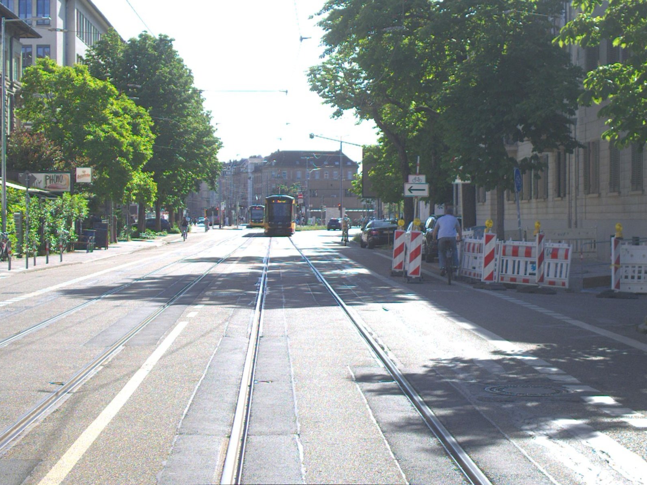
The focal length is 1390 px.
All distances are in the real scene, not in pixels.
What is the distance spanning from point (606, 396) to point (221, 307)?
11.8 m

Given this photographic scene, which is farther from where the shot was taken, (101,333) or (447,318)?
(447,318)

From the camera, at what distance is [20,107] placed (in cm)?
7938

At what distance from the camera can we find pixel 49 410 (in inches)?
437

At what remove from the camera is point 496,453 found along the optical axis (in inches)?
362

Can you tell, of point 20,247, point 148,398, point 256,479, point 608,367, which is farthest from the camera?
point 20,247

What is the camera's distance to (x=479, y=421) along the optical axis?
10506 mm

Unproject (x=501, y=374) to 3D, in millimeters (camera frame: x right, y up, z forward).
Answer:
(1747, -1289, 13657)

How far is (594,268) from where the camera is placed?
37286 millimetres

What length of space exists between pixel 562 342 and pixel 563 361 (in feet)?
7.70

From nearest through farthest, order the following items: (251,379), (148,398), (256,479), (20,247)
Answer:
(256,479) → (148,398) → (251,379) → (20,247)

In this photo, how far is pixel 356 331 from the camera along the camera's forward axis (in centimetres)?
1836

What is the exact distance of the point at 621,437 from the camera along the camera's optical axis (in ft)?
31.8

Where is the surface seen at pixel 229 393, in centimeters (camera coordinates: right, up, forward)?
(-83, -133, 1220)

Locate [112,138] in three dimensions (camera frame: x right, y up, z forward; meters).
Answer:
(-11.42, 5.58, 74.78)

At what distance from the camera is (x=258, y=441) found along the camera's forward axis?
9.60 metres

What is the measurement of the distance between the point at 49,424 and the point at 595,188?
1467 inches

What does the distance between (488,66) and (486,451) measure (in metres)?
27.9

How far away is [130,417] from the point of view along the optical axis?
1060 cm

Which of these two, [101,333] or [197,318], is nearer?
[101,333]

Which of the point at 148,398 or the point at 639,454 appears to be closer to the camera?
the point at 639,454

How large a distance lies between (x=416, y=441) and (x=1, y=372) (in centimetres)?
559

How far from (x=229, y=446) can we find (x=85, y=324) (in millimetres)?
10543
